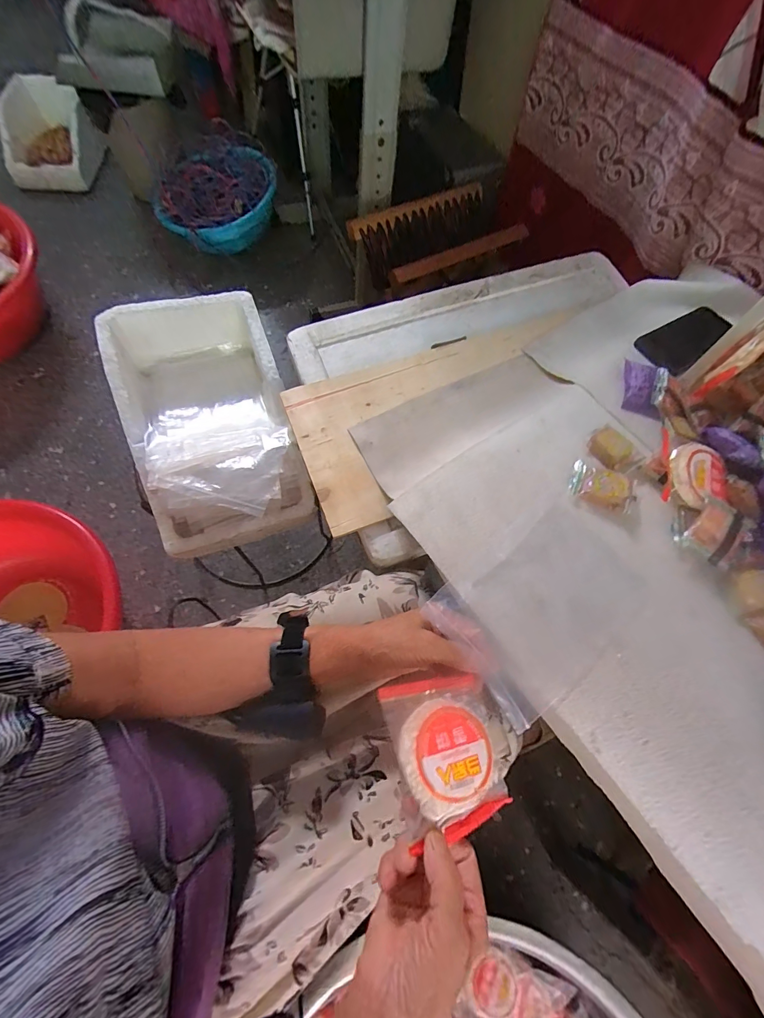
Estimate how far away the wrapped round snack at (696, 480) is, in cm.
42.8
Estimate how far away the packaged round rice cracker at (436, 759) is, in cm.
31.0
